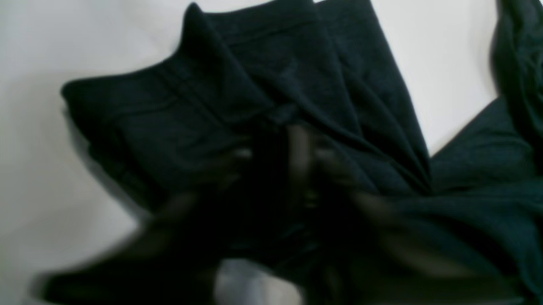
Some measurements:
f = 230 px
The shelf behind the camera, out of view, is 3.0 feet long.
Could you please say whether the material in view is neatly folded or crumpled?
Crumpled
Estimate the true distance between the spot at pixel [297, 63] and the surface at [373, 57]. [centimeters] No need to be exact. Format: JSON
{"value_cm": 5}
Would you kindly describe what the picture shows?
A close-up, partly blurred view of dark, crumpled fabric lying on a pale surface.
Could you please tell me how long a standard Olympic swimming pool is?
50 metres
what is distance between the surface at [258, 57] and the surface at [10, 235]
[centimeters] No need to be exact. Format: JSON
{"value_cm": 15}
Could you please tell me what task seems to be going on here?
A piece of fabric seems to be being handled, perhaps to pick it up or fold it.
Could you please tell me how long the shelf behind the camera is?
3.0 feet
